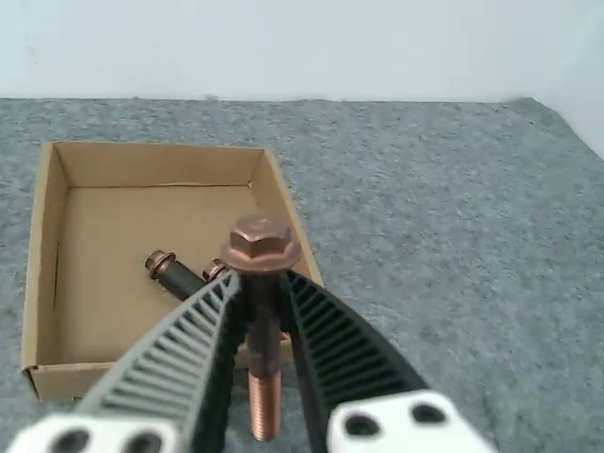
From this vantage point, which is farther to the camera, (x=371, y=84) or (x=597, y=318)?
(x=371, y=84)

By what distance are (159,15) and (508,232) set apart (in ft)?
1.189

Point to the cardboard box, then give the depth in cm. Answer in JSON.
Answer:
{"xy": [57, 245], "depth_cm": 25.6}

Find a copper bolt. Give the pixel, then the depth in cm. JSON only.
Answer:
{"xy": [260, 247], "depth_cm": 11.0}

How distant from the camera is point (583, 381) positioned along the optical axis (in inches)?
12.35

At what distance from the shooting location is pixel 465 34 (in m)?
0.490

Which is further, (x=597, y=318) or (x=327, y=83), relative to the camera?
(x=327, y=83)

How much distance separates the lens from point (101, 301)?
9.69 inches

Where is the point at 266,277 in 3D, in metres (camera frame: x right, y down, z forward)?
(-0.009, 0.013, 0.112)

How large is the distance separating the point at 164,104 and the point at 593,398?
0.419 m

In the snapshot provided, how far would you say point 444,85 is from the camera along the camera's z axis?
541 millimetres

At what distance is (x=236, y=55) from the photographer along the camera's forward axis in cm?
39.2

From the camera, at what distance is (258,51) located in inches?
15.70

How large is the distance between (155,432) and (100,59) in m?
0.353

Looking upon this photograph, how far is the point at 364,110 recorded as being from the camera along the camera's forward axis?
488mm

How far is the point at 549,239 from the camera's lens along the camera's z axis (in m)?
0.421

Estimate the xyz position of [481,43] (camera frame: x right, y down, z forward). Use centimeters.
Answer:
(21.6, -22.2, 51.2)

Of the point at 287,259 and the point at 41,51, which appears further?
the point at 41,51
